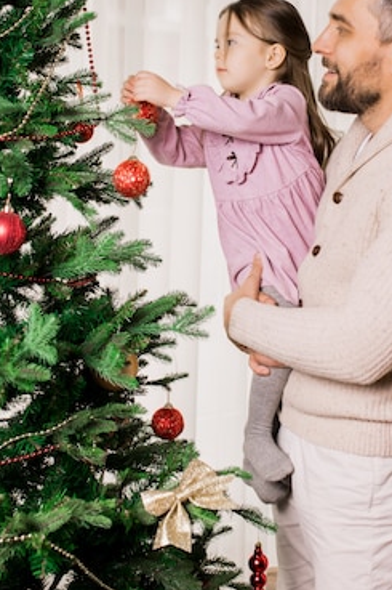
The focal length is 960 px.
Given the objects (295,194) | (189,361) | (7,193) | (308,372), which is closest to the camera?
(7,193)

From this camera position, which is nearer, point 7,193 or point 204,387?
point 7,193

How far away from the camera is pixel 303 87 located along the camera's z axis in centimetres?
201

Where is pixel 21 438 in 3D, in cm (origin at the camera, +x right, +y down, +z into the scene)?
(-24, 20, 133)

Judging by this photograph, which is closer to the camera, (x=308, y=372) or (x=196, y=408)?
(x=308, y=372)

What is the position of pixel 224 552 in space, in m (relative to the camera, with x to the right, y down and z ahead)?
(0.09, 0.83, 3.16)

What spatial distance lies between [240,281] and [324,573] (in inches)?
23.3

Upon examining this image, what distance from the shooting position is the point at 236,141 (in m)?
1.94

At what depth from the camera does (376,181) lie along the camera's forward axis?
5.20ft

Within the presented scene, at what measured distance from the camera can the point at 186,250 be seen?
3.01m

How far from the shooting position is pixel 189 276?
3.02 m

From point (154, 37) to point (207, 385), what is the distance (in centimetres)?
110

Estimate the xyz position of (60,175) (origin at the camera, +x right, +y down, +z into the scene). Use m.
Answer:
(-0.19, -0.17, 1.33)

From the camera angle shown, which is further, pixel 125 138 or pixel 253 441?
pixel 253 441

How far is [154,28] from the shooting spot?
2897 millimetres

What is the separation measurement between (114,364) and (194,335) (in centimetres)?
22

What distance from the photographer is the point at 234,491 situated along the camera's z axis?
3.13 metres

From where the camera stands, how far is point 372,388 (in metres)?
1.62

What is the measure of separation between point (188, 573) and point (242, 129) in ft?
2.66

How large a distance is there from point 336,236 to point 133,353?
0.46m

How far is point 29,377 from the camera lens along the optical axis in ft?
4.01

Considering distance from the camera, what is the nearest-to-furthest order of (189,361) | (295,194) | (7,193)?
(7,193) < (295,194) < (189,361)

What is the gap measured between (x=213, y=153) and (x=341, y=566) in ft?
2.78
